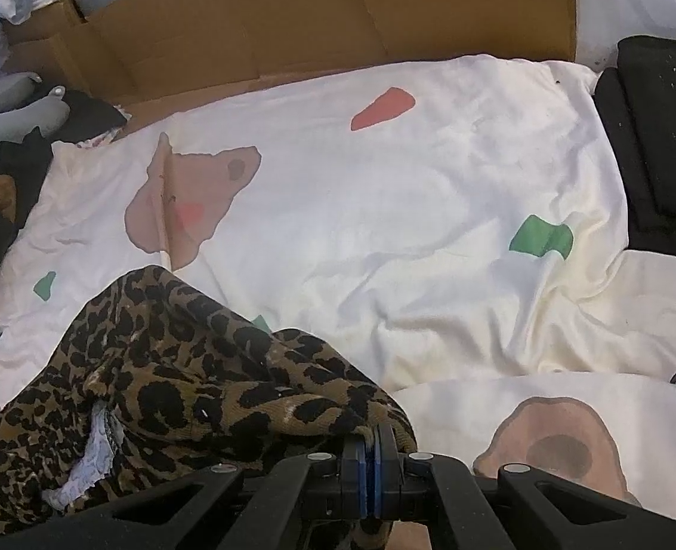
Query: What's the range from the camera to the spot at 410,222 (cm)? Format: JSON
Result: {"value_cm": 31.8}
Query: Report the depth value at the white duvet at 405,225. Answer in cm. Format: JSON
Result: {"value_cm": 31.7}
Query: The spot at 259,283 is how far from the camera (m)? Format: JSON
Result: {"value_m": 0.325}
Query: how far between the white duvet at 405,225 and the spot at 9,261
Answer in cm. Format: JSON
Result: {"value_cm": 50.5}
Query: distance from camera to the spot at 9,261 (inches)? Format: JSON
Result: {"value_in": 18.2}
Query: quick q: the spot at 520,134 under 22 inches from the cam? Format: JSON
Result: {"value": true}
